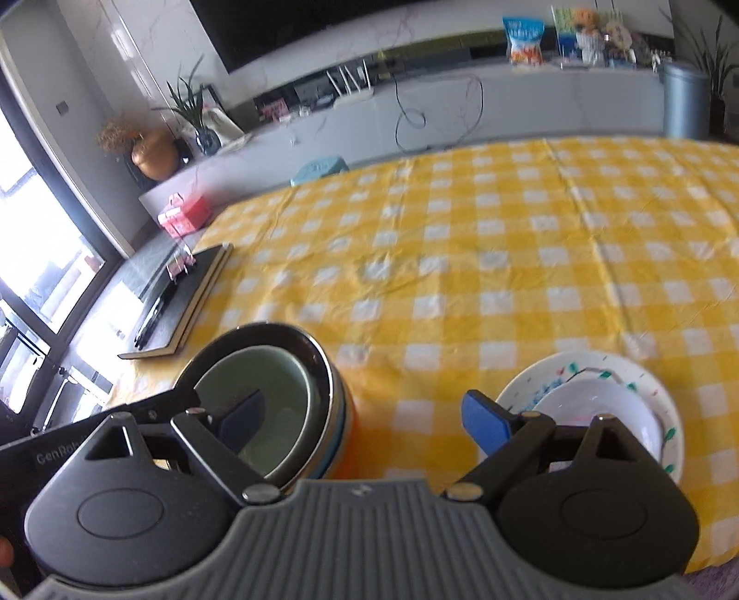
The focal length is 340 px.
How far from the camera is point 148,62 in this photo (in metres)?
1.348

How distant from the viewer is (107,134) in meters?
1.517

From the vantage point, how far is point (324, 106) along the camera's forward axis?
4.644 ft

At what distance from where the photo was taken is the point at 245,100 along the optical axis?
63.02 inches

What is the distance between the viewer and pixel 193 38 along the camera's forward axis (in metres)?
1.249

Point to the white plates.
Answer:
[601,402]

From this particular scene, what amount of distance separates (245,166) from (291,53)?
662mm

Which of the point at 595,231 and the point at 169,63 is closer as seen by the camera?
the point at 595,231

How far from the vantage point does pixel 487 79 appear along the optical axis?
111.8 centimetres

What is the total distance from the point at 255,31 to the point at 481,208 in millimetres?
1605

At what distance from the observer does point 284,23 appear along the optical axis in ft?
3.804

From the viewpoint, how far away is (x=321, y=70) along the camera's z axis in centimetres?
142.5

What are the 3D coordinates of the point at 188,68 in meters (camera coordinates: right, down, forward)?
(-0.976, -1.355, 1.389)

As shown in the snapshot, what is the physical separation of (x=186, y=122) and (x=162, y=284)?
1675 millimetres

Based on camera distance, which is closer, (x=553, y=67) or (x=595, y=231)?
(x=595, y=231)

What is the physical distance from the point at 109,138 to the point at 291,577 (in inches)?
96.39

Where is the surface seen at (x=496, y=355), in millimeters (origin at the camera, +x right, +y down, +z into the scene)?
(103, 34, 255)

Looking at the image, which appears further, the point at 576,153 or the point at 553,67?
the point at 553,67
